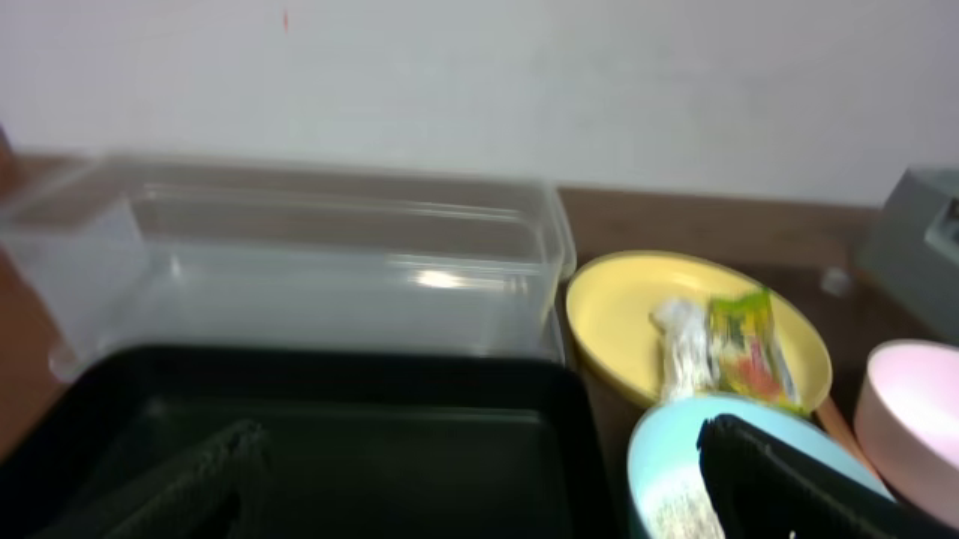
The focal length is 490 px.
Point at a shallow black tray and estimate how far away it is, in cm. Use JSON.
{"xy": [435, 446], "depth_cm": 27.8}
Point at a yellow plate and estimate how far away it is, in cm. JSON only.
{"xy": [624, 283], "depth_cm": 41.9}
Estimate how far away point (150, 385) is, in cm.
28.4
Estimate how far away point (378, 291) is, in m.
0.273
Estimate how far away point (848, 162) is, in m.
0.601
